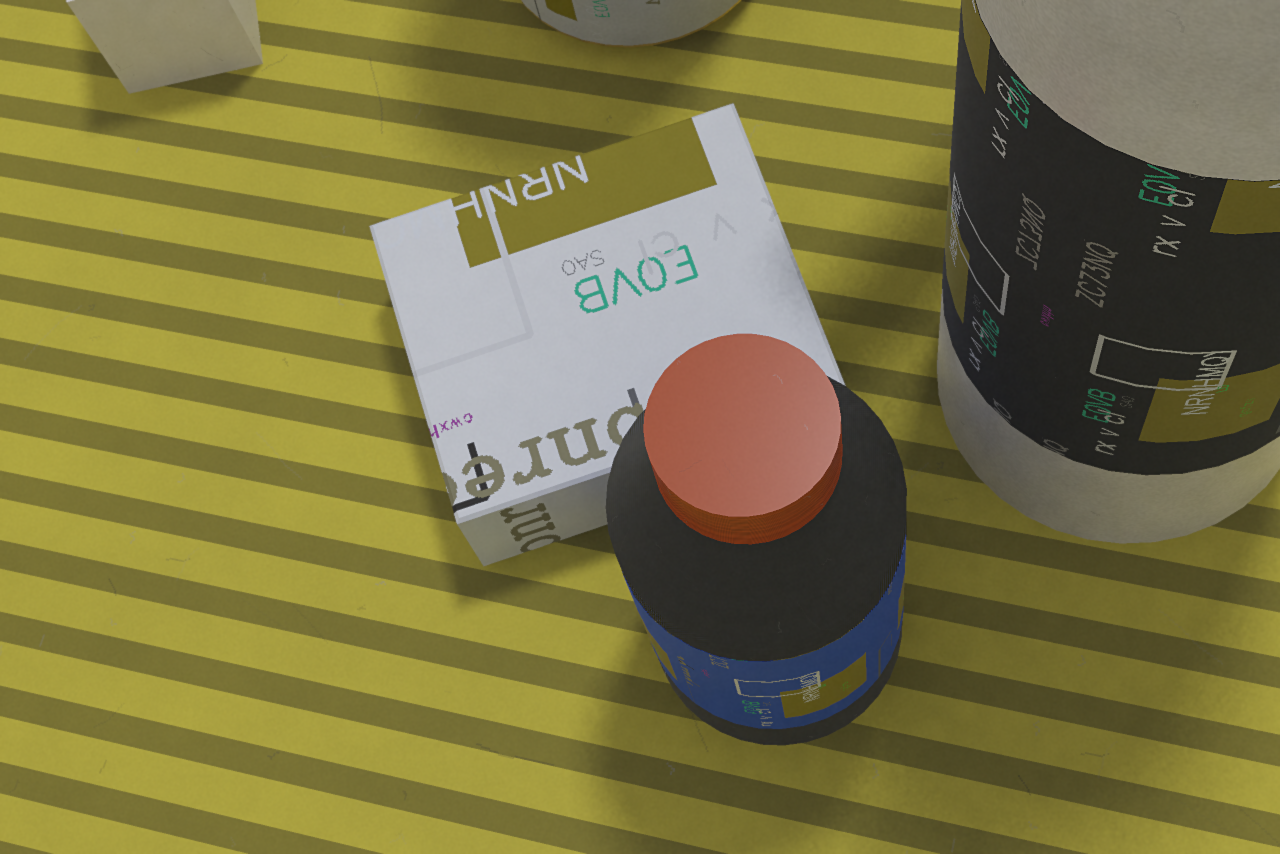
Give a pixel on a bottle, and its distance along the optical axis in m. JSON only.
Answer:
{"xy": [763, 539], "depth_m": 0.293}

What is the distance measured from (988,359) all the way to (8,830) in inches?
8.69

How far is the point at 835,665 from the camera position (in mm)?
333

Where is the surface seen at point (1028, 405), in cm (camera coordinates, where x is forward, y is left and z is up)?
(34.2, -7.0, 0.4)

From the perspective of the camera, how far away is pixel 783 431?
28.6cm

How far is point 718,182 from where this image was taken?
395 millimetres

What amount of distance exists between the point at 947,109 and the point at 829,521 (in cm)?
16.1

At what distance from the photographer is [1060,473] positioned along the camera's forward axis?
0.36 metres

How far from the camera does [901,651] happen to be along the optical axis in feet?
1.26

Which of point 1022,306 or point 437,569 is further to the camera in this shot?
point 437,569

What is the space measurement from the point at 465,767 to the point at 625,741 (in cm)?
3.3

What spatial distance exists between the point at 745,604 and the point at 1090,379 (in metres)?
0.07

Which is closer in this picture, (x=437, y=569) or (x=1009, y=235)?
(x=1009, y=235)

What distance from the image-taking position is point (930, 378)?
0.41 metres

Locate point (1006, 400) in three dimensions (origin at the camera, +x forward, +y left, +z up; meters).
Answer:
(0.349, -0.067, 0.005)

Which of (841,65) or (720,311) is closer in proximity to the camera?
(720,311)

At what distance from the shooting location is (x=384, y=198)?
43.7 cm

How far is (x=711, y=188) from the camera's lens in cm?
39.5
